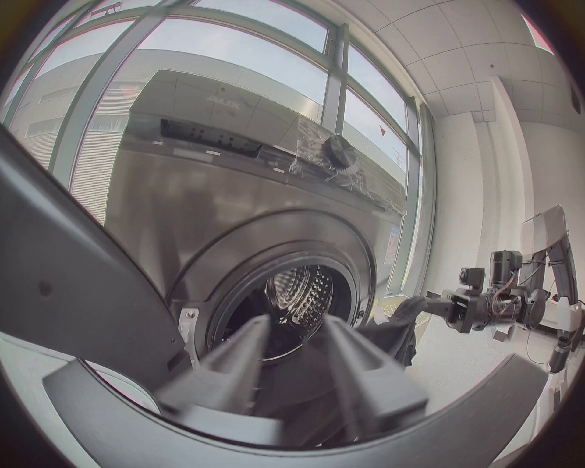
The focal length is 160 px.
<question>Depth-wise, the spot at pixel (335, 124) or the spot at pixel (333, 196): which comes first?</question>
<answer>the spot at pixel (333, 196)</answer>
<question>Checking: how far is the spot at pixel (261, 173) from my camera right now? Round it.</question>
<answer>19 centimeters</answer>
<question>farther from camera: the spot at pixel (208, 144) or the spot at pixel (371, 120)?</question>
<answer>the spot at pixel (371, 120)</answer>
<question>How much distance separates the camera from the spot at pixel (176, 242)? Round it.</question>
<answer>15 centimeters</answer>
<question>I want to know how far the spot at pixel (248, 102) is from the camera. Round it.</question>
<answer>17 centimeters</answer>
